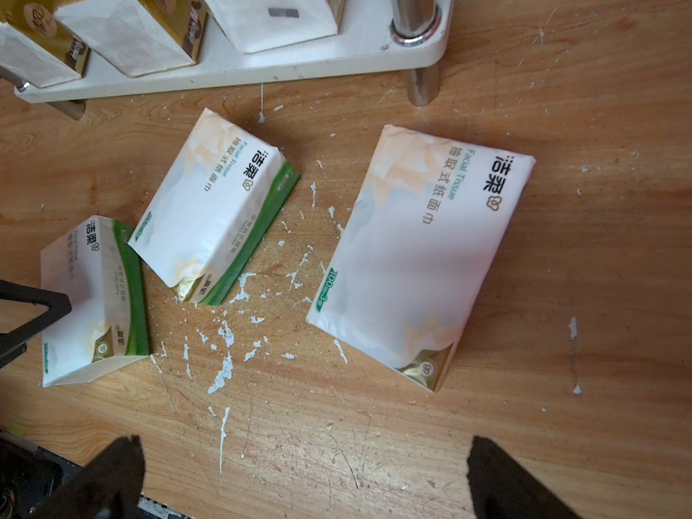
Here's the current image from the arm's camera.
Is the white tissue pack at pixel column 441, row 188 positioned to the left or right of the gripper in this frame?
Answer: Right
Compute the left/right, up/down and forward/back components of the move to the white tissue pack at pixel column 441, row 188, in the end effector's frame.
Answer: 76 millimetres right / 42 millimetres up / 130 millimetres forward
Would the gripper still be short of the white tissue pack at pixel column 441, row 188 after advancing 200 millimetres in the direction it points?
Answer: No
